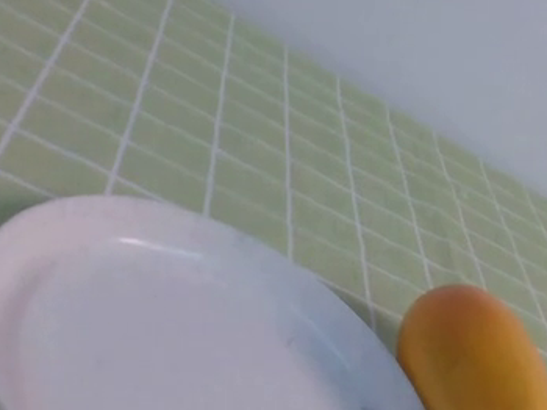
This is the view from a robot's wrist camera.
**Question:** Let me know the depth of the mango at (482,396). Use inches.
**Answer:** 15.0

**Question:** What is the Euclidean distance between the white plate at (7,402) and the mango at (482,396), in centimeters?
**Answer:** 19.3

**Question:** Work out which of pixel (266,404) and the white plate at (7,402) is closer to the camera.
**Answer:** white plate at (7,402)

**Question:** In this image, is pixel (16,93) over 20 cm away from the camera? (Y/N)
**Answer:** Y.

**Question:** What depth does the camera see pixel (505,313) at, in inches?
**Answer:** 16.5

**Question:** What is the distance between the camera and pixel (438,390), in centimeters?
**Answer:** 39.6

